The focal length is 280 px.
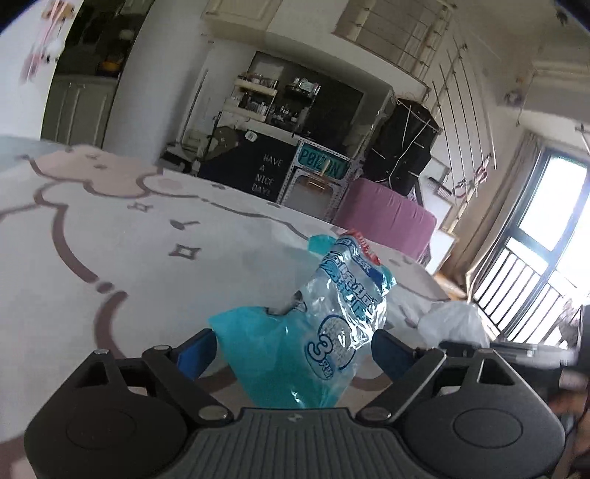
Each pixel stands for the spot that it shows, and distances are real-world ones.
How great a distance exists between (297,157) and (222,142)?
1.786 feet

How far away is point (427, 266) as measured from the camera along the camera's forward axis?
7.465 ft

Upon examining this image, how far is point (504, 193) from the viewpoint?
7.388ft

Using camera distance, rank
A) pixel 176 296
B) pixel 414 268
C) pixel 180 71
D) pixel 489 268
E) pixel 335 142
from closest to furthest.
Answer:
pixel 176 296 → pixel 414 268 → pixel 180 71 → pixel 335 142 → pixel 489 268

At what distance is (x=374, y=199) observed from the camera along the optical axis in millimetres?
1755

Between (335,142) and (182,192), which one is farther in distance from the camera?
(335,142)

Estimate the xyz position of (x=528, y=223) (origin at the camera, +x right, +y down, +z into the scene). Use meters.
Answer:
(2.483, -0.472, 2.104)

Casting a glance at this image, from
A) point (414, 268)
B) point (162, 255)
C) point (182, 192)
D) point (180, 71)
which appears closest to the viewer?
point (162, 255)

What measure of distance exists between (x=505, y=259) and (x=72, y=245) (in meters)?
3.222

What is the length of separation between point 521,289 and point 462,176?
129.8 centimetres

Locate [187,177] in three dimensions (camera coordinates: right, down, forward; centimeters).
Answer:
(-19.0, -16.0, 44.0)

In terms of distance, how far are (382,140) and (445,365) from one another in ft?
6.268

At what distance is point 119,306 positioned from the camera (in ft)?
0.538

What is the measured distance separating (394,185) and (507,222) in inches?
62.47

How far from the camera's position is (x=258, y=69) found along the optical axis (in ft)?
5.793

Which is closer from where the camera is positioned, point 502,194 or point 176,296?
point 176,296

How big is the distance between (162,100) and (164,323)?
6.639 feet

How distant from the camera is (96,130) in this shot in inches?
58.86

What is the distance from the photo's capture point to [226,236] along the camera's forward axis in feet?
1.028

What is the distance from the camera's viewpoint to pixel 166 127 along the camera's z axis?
5.742 ft

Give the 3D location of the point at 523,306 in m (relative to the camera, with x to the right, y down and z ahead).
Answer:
(2.208, 0.365, 1.961)

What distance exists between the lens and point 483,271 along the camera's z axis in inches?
98.08

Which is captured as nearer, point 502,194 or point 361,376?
point 361,376
